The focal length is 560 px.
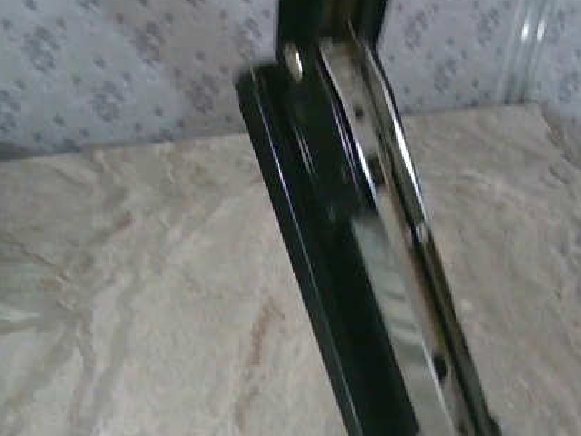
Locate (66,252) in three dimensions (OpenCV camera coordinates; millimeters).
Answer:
(-192, 30, 490)

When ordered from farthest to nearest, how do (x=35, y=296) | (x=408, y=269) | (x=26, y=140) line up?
(x=26, y=140) > (x=35, y=296) > (x=408, y=269)

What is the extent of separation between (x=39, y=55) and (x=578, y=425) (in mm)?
641

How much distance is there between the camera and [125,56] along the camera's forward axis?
0.68 metres

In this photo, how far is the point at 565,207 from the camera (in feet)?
1.84

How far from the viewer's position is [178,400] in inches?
13.96

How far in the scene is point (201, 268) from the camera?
474 mm

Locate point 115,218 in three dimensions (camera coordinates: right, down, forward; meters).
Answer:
(-0.164, 0.001, 0.537)

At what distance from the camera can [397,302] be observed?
0.14 metres

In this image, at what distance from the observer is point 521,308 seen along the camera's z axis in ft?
1.42

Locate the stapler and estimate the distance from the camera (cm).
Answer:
(362,309), 14.8 cm

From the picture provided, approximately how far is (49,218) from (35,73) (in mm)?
215

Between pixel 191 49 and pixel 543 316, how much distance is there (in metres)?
0.50

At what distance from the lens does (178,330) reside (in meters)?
0.41

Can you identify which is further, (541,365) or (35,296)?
(35,296)

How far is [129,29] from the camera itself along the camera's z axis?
664 millimetres

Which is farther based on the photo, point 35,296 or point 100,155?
point 100,155

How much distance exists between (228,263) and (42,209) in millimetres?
202

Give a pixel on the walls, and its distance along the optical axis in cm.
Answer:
[49, 22], 63.7 cm
